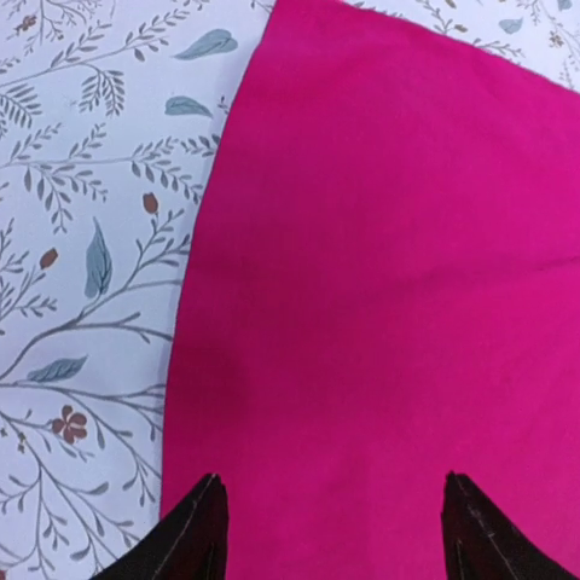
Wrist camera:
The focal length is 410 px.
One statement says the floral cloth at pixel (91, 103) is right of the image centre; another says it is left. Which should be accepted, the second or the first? the second
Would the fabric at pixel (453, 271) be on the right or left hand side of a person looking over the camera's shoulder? right
